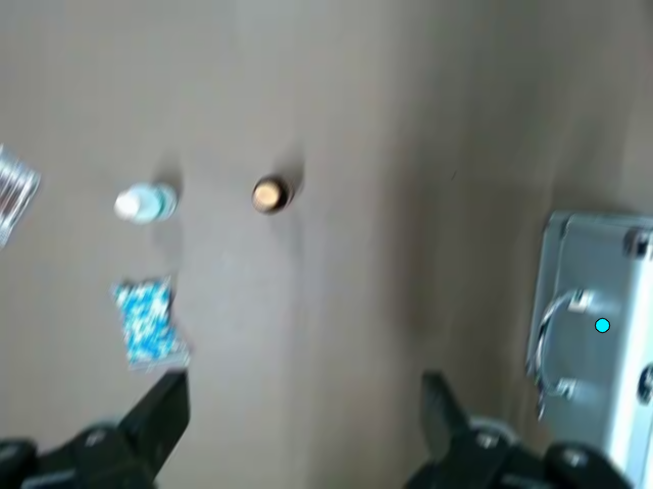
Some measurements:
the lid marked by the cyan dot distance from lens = 36.2cm
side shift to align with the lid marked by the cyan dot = right by 25.8cm
